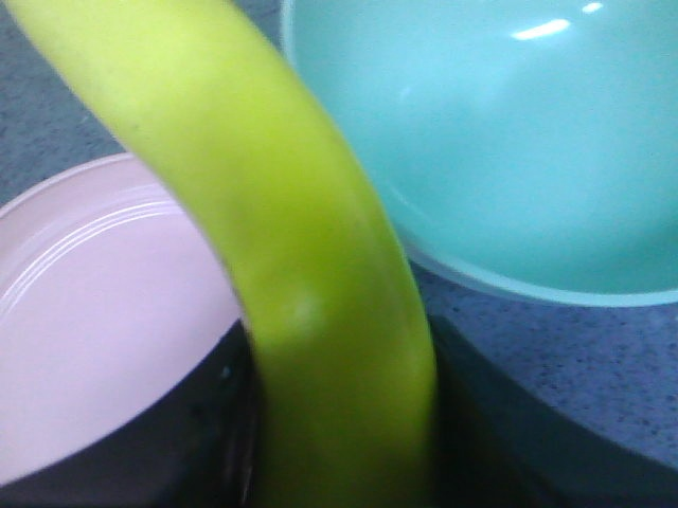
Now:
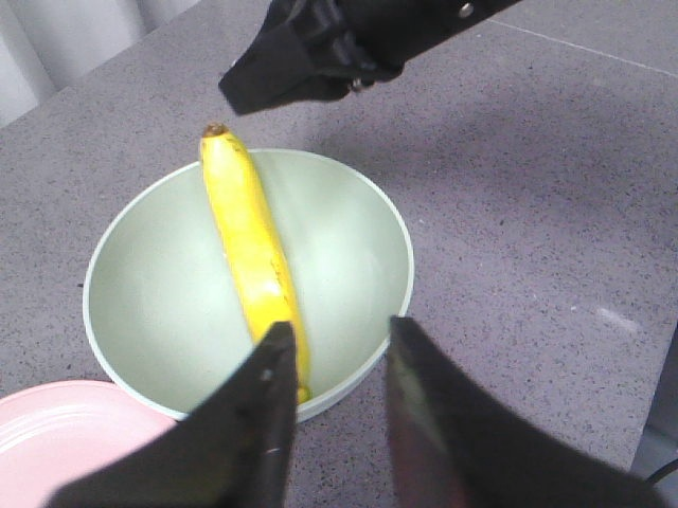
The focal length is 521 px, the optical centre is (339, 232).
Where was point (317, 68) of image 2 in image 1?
moved
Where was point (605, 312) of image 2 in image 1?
out of view
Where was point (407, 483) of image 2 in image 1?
on the gripper
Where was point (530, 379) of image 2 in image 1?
out of view
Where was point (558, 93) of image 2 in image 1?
out of view
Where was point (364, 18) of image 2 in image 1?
moved
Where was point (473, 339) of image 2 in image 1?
out of view
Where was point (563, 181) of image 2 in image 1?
out of view
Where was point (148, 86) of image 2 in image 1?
out of view
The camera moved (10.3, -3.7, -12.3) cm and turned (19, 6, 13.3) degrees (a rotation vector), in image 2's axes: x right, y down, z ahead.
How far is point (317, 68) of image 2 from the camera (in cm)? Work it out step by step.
Same point in image 1: it moved, so can't triangulate
Depth: about 22.2 cm
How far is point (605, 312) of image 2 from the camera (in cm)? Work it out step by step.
Same point in image 1: out of view, so can't triangulate
Depth: about 39.9 cm
